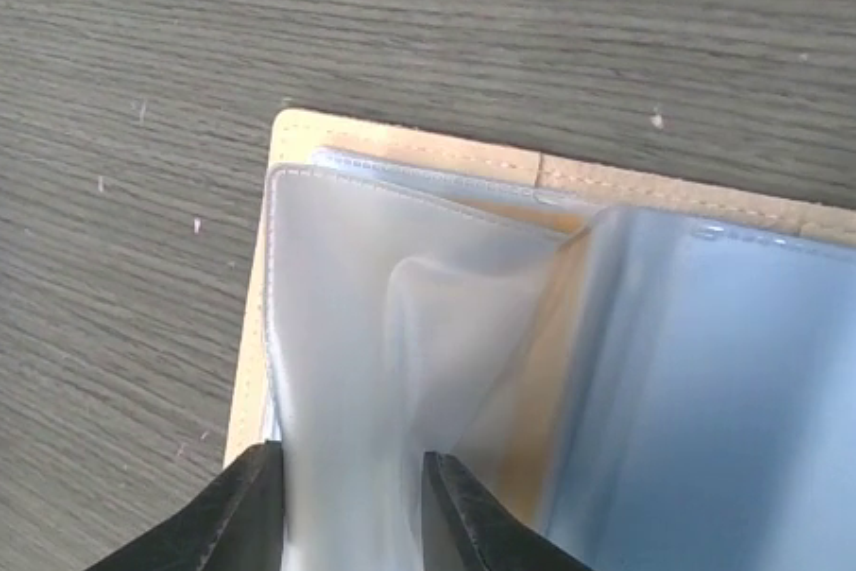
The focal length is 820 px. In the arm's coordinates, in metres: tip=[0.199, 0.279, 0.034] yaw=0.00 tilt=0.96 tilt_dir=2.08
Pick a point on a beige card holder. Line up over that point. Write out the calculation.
Beige card holder: at (308, 131)
Spot straight below the gripper: (378, 458)
Offset right in the image ≈ -0.021 m
Offset up in the image ≈ 0.065 m
Image right, in the arm's axes = (cos(yaw), sin(yaw)) = (cos(0.00), sin(0.00)) = (1.000, 0.000)
Image up, in the arm's axes = (-sin(yaw), cos(yaw)) = (0.000, 1.000)
Move = offset right × image right + offset up × image up = -0.021 × (1.000, 0.000) + 0.065 × (0.000, 1.000) = (-0.021, 0.065) m
Goal = tip + move = (0.199, 0.279) + (-0.021, 0.065) = (0.178, 0.344) m
Length of the move = √((-0.021)² + 0.065²) = 0.068 m
Lined up to begin with (within 0.02 m)? 0.068 ≥ 0.02, so no
